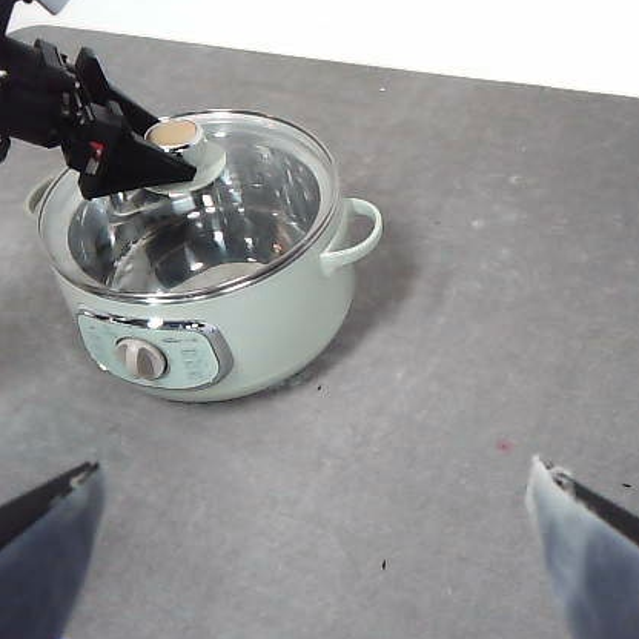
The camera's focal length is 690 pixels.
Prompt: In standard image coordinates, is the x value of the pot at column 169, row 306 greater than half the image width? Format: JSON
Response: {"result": "no"}

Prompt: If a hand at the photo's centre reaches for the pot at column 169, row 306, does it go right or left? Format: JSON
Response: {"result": "left"}

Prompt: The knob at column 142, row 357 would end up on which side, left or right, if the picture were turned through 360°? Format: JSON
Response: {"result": "left"}

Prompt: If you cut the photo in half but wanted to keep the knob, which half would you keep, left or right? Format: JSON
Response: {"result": "left"}

